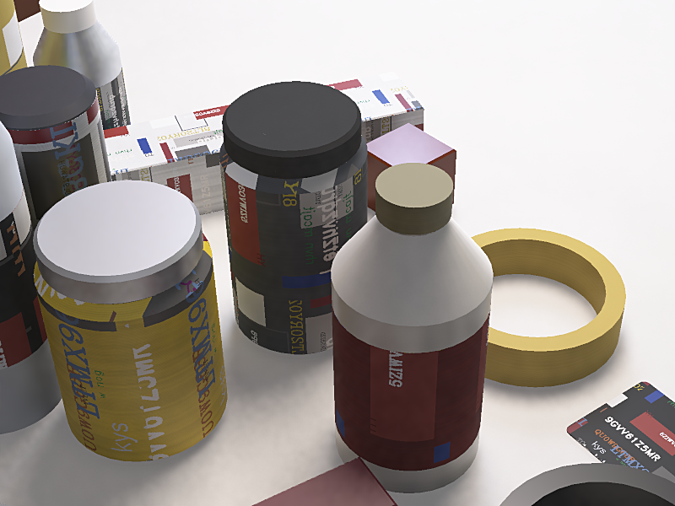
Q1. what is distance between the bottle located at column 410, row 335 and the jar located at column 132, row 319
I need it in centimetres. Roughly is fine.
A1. 11

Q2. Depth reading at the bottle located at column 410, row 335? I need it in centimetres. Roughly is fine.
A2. 45

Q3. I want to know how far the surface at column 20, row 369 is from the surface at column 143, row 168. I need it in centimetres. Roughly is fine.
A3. 16

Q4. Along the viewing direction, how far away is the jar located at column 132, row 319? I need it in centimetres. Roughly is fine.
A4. 46

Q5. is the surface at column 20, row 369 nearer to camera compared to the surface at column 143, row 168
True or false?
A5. True.

